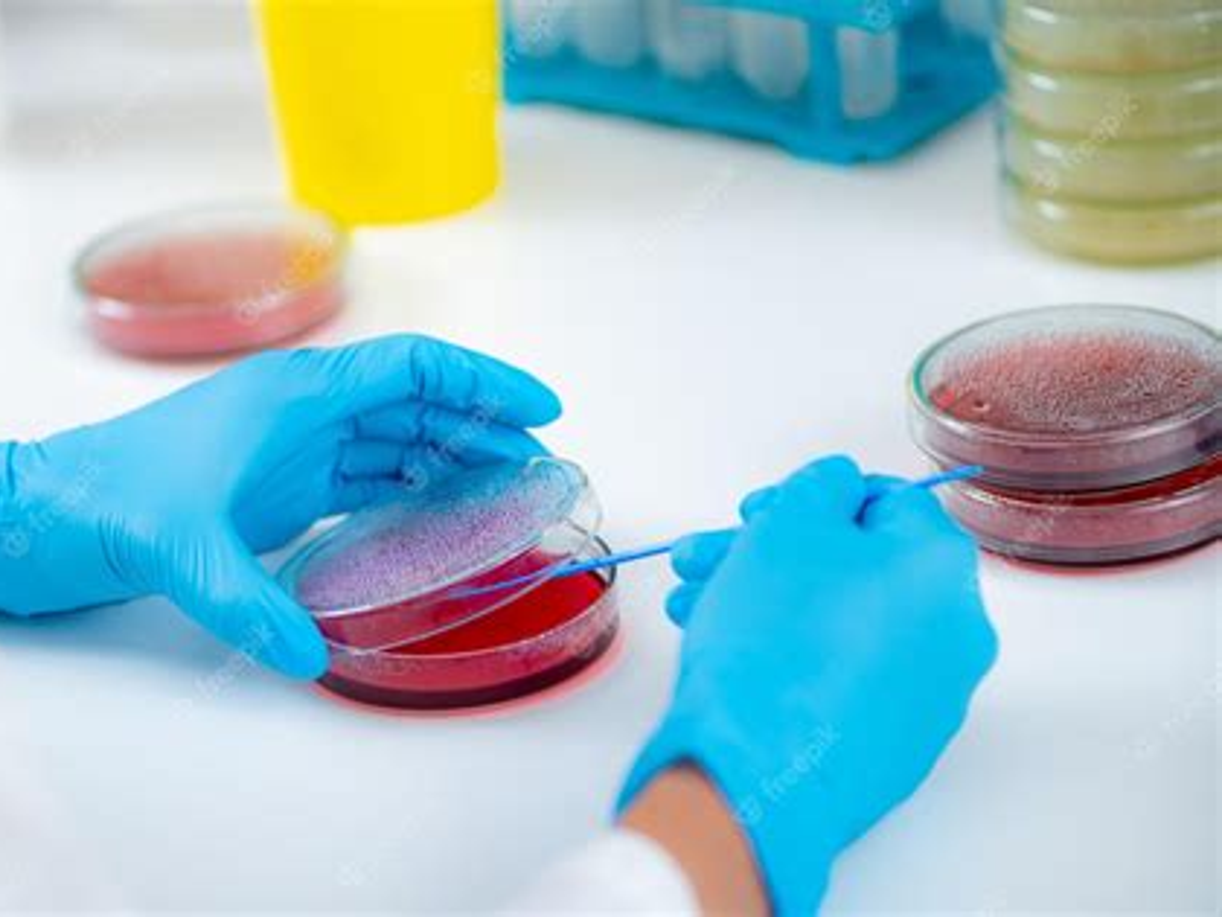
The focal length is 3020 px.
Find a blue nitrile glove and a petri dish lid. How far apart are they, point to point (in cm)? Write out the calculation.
Blue nitrile glove: pixel (222, 484), depth ≈ 89.5 cm
Petri dish lid: pixel (443, 545), depth ≈ 89.4 cm
Difference across the image ≈ 6.8 cm
Depth difference = 89.5 - 89.4 = 0.1 cm
Total distance = sqrt(difference across the image^2 + depth difference^2) = sqrt(6.8^2 + 0.1^2) = 6.8 cm
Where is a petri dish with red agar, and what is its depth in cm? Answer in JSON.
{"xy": [461, 589], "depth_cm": 87.7}
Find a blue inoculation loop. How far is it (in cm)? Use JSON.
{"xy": [667, 548], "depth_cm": 87.3}
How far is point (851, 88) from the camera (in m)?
1.165
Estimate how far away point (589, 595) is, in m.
0.890
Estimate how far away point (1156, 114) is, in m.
1.026
